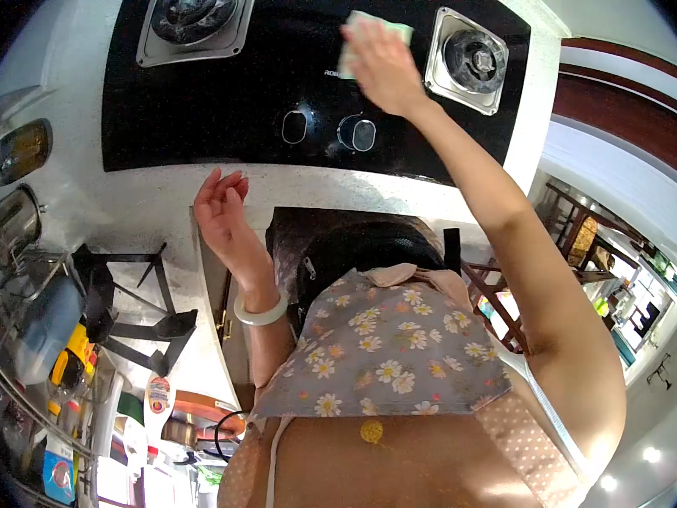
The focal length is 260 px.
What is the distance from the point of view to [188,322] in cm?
44.1

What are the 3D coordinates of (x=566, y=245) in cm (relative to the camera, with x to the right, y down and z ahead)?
(176.4, -8.3, 143.9)

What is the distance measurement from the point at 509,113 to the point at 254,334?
615 mm

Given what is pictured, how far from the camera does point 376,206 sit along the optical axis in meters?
0.467

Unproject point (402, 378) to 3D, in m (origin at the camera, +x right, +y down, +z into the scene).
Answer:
(0.045, 0.088, 0.165)

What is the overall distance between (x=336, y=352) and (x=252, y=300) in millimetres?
138

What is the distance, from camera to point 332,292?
1.116ft

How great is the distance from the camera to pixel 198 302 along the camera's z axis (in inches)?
19.06

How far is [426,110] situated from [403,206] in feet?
0.691

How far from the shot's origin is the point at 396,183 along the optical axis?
1.476 ft

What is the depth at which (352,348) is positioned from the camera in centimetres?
20.8

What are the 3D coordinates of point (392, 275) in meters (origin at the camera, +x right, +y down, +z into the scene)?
(0.064, 0.025, 0.306)

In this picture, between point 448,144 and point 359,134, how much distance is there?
0.130 metres

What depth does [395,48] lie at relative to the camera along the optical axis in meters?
0.290

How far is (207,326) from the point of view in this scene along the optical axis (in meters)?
0.519

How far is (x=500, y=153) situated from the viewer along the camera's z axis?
0.445 meters
